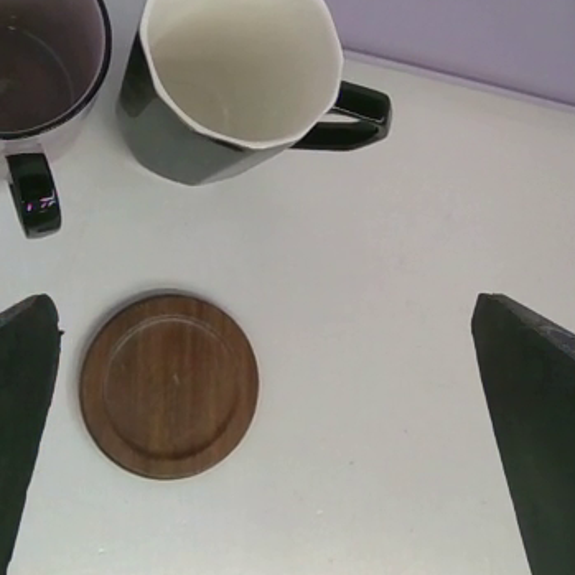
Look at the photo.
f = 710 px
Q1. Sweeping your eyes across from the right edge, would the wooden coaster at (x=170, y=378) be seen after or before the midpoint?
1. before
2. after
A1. 2.

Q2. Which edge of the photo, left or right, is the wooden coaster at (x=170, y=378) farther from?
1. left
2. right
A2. 2.

